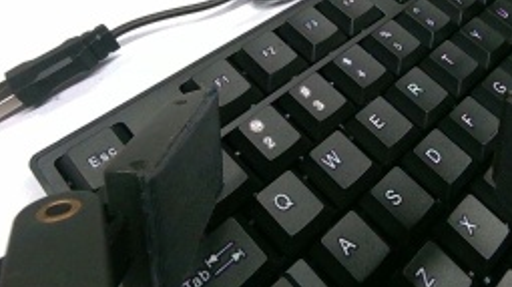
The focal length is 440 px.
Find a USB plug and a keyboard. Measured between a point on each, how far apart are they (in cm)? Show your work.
USB plug: pixel (39, 77), depth ≈ 13.7 cm
Keyboard: pixel (364, 237), depth ≈ 11.1 cm
Gap across the image ≈ 10.9 cm
Depth gap = 13.7 - 11.1 = 2.6 cm
Distance = √(gap across the image² + depth gap²) = √(10.9² + 2.6²) = 11.2 cm
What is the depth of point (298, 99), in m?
0.131
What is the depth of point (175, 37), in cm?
16.7
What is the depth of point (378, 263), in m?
0.108
